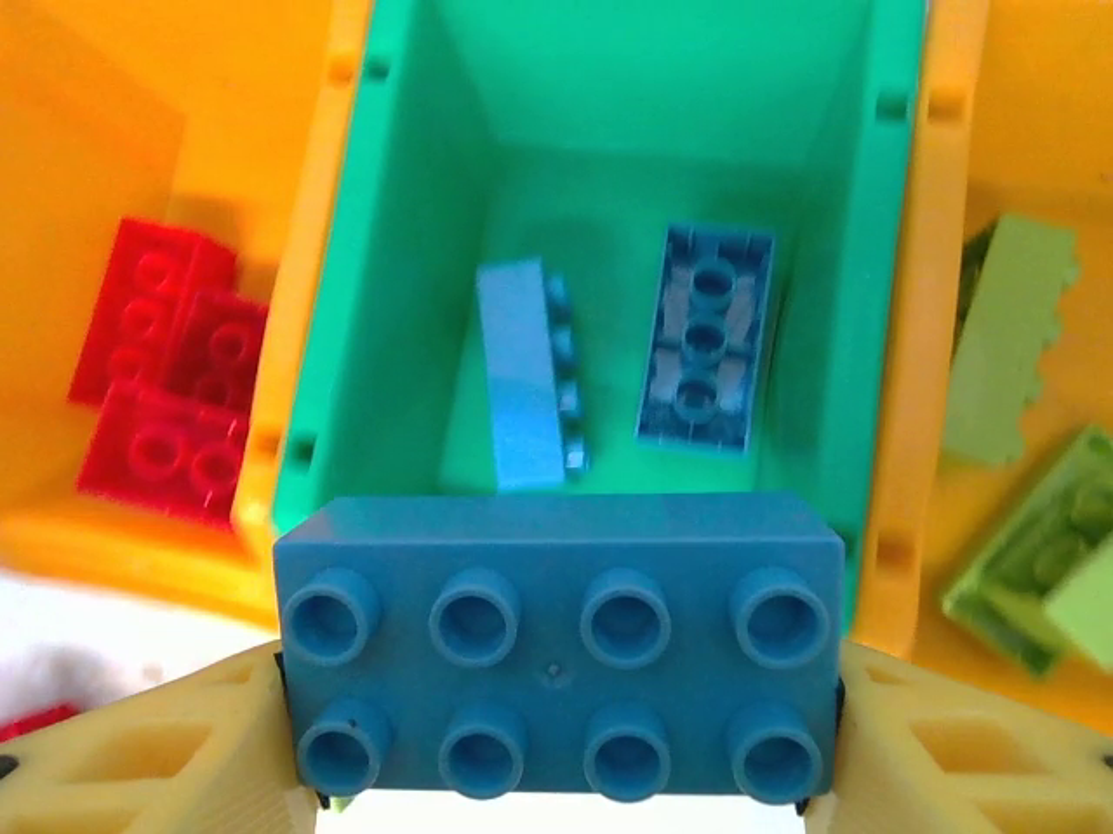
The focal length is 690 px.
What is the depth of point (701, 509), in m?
0.084
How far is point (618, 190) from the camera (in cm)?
22.0
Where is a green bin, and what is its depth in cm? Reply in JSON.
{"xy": [374, 261], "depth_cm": 15.7}
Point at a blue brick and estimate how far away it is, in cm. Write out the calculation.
Pixel: (557, 650)
Edge pixels: (282, 648), (840, 648)
Size in pixels = 840 - 282 = 558 px
Physical size ~ 6.3 cm
Depth = focal length * physical size / size in pixels = 690 * 6.3 / 558 = 7.8 cm
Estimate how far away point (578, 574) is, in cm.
7.5
